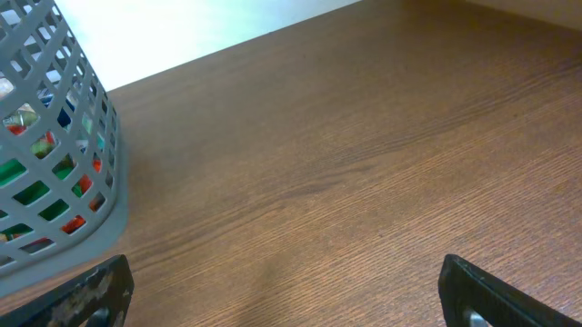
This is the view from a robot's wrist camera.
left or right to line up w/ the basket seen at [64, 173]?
left
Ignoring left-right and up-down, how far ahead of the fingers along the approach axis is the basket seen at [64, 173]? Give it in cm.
13.6
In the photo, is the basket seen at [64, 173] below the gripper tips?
no
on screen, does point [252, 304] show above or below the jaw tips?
below
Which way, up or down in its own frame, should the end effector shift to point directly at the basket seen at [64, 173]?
down
